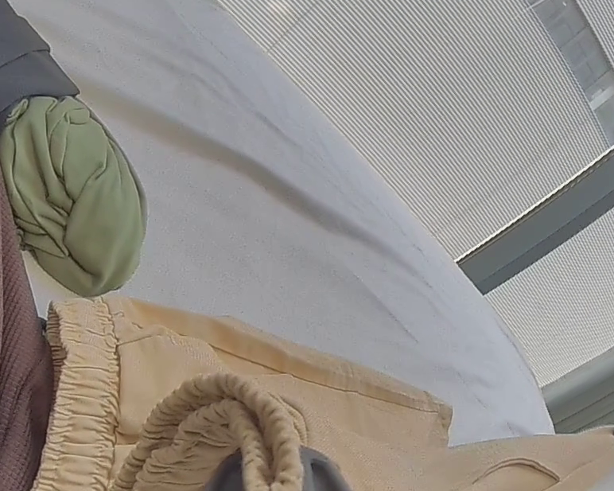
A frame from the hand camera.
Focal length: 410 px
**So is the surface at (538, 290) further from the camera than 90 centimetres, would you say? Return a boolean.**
true

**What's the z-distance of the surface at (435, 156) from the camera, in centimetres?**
Its depth is about 129.0 centimetres.

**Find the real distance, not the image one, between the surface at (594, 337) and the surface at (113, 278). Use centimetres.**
My estimate is 188.3 centimetres.

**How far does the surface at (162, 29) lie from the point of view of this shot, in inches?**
Close to 21.3 inches.

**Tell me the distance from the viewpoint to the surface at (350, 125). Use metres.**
The surface at (350, 125) sits about 1.242 metres away.

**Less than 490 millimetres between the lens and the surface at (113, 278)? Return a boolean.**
true

